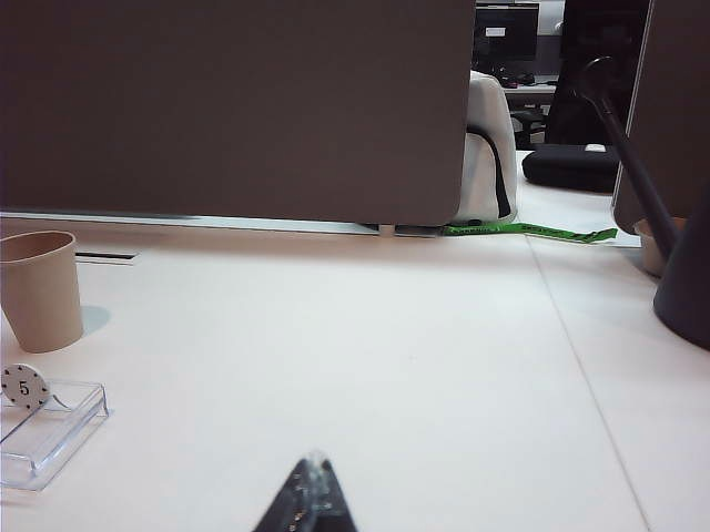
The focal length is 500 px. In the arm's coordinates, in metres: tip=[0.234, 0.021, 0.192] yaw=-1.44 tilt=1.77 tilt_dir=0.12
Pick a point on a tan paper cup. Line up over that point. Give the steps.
Tan paper cup: pixel (38, 266)
Going straight down, the gripper lands: below the image
Error right in the image: about -0.266 m
Error up in the image: about 0.316 m
Image right, in the arm's axes = (cos(yaw), sin(yaw)) = (cos(-1.44), sin(-1.44)) = (0.130, -0.991)
Image up, in the arm's axes = (-sin(yaw), cos(yaw)) = (0.991, 0.130)
Move = error right * image right + error up * image up = -0.266 * (0.130, -0.991) + 0.316 * (0.991, 0.130) = (0.279, 0.305) m
Goal = tip + move = (0.234, 0.021) + (0.279, 0.305) = (0.513, 0.326) m
Distance to move = sqrt(0.279^2 + 0.305^2) = 0.413 m
Lined up before the move (within 0.02 m)? 0.413 >= 0.02, so no
